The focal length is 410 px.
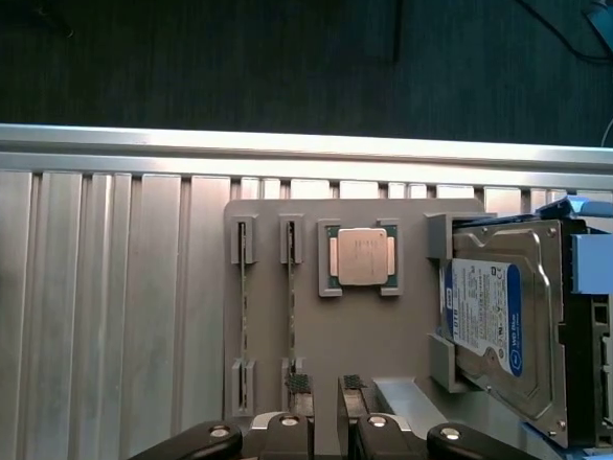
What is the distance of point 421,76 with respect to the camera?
122.1cm

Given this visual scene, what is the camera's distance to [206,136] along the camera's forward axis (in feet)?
1.096

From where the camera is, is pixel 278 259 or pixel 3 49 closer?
pixel 278 259

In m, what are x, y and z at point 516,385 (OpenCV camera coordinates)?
(0.110, 0.081, 0.214)

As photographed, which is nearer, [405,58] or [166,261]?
[166,261]

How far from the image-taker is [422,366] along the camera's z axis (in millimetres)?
324

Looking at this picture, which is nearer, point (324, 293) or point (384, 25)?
point (324, 293)

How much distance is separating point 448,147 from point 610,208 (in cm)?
18.0

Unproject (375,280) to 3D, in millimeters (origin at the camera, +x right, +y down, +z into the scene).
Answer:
(52, 38, 311)

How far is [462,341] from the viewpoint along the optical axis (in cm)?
27.8

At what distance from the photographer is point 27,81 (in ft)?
3.781

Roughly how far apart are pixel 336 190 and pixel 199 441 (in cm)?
26.2

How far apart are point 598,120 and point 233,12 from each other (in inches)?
45.43

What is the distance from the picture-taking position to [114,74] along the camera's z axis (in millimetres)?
1168

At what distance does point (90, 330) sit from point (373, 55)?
1.136 meters

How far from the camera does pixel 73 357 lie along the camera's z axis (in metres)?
0.324

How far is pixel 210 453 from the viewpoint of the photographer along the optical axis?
0.303ft
